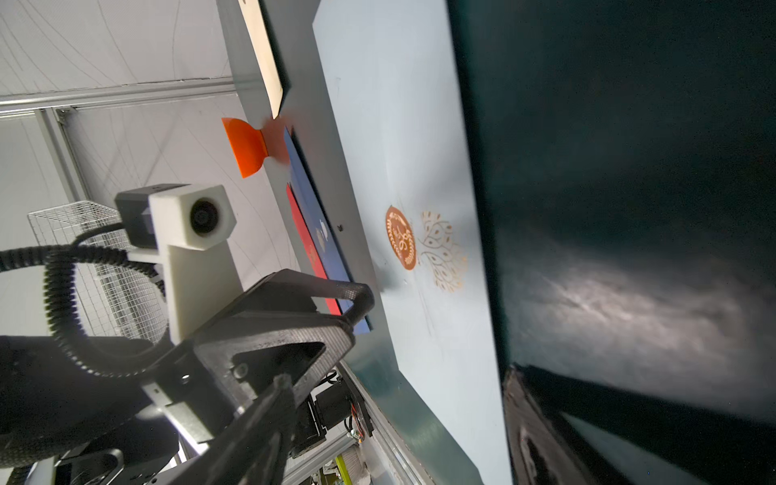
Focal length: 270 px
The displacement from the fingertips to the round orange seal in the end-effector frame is 0 cm to the right, 3 cm up and 6 cm forward.
